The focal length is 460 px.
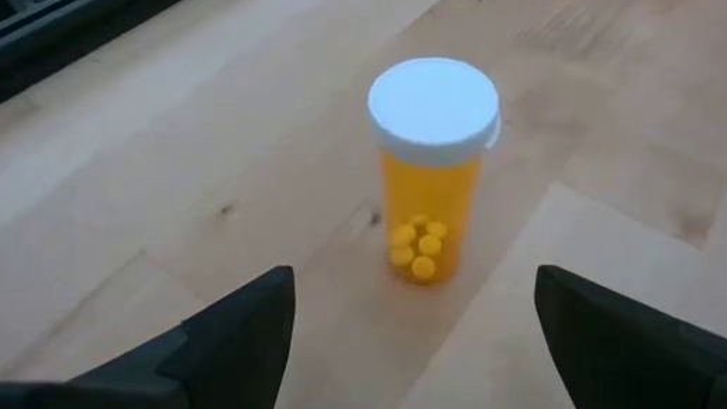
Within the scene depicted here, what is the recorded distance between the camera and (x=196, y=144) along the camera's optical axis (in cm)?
17.6

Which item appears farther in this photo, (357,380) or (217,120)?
(217,120)

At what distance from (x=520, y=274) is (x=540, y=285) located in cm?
3.2

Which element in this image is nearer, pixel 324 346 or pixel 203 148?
pixel 324 346

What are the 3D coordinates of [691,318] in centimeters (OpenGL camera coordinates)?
(9.1, -3.2, -12.3)

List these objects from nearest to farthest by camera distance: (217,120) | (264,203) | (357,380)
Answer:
(357,380) → (264,203) → (217,120)

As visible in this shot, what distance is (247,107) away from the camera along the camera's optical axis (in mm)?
187

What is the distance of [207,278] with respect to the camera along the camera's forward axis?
0.14 meters

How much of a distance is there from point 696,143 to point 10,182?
0.25 metres

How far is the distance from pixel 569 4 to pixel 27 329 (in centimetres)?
25.4

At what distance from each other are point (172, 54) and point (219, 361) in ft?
0.60

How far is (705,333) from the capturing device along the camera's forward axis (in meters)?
0.07

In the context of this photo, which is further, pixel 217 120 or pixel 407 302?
pixel 217 120

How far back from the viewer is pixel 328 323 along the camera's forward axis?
0.13 meters

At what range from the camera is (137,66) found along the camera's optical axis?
0.21m

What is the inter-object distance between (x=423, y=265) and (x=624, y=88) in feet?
0.40

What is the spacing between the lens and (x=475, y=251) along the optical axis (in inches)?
5.52

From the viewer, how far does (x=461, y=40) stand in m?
0.21

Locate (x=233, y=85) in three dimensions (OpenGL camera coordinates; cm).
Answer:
(-5.5, 5.1, -19.6)

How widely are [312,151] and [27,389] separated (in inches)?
5.43

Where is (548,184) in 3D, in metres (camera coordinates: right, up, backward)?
(0.063, 0.007, -0.154)

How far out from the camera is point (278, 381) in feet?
0.31

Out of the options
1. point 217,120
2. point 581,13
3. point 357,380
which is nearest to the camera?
point 357,380
